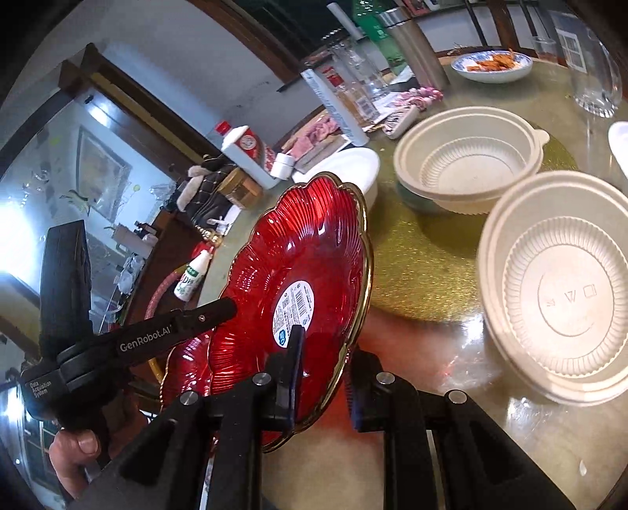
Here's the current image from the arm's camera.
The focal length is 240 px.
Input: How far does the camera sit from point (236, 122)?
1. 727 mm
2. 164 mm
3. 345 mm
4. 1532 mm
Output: 4
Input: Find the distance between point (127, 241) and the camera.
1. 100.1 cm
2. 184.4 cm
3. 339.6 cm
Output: 1
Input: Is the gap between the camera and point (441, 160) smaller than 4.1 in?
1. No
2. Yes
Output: 1
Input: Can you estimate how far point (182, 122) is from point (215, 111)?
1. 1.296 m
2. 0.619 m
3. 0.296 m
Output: 3
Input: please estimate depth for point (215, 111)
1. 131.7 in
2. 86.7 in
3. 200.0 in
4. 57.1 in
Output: 4
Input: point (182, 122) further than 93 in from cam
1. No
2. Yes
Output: 1
